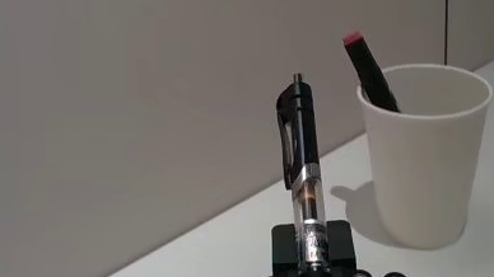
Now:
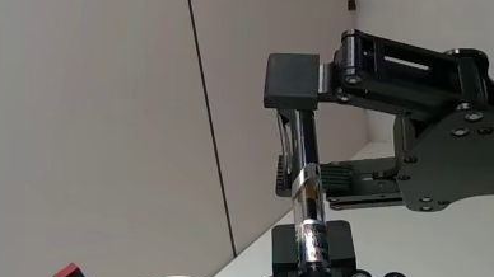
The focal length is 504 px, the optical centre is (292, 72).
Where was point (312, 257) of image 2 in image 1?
moved
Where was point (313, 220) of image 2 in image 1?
on the gripper
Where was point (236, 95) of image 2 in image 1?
out of view
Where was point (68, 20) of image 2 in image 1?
out of view
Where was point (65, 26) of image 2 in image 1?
out of view
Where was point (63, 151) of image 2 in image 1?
out of view
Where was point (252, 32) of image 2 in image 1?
out of view
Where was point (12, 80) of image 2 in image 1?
out of view
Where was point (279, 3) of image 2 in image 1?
out of view
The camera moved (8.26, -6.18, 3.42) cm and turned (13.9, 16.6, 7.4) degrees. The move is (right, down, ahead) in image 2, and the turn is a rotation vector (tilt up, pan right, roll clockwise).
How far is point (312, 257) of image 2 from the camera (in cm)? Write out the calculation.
Match in image 1: it moved, so can't triangulate
Depth ≈ 15.5 cm
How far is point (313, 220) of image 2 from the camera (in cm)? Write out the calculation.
Match in image 1: it moves with the camera, so can't triangulate
Depth ≈ 16.2 cm
